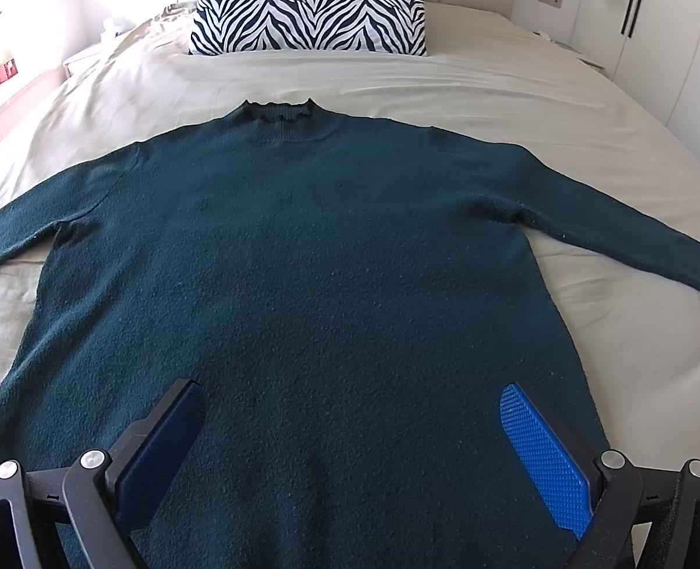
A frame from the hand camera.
Which sits further from the lens, the sweater at (299, 278) or the zebra pillow at (311, 14)? -> The zebra pillow is further.
Estimate the extra distance from the camera to the beige bed at (566, 98) compared with the spot at pixel (227, 563). In m, please. -> It's 0.491 m deeper.
Depth reading at the spot at pixel (340, 62) (m)? -> Estimated at 0.672 m.
